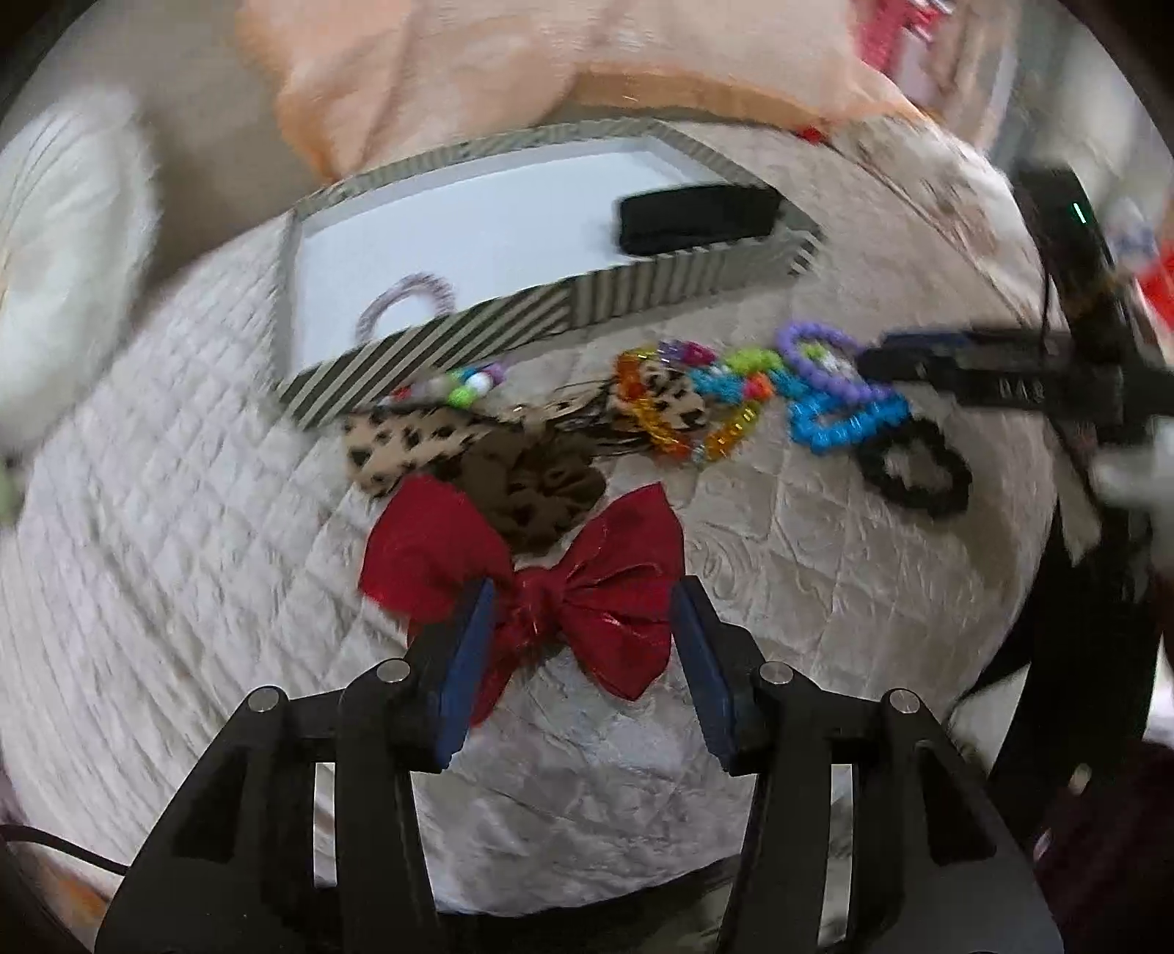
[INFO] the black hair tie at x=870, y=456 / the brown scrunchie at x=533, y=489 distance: 14.9 cm
